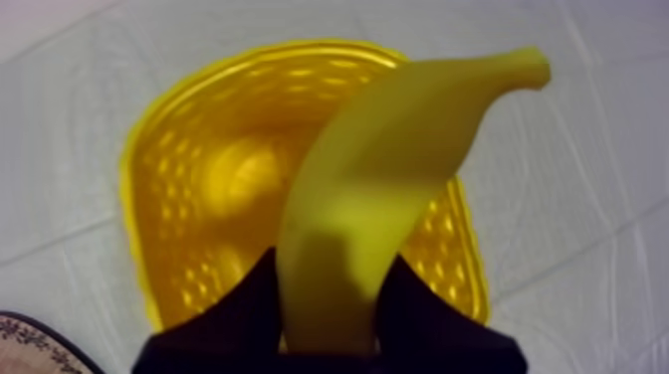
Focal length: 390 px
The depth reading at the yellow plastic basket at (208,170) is 282 millimeters.
